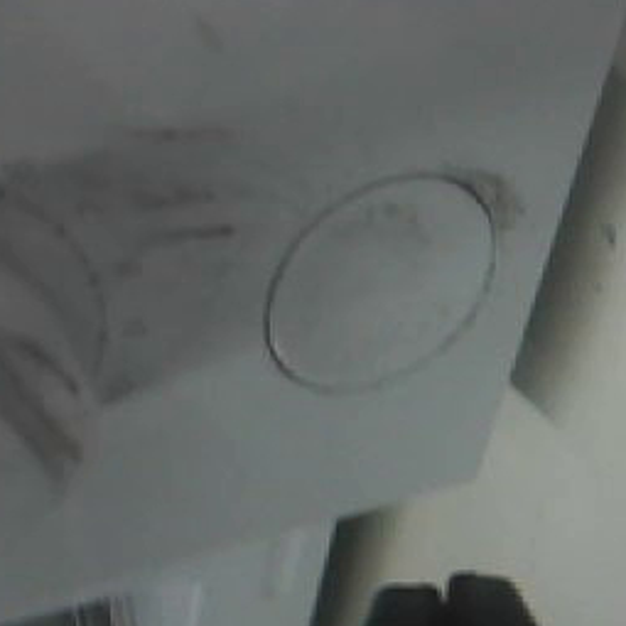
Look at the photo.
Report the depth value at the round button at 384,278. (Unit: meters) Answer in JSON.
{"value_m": 0.163}

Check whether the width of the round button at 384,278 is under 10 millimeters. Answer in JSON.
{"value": false}

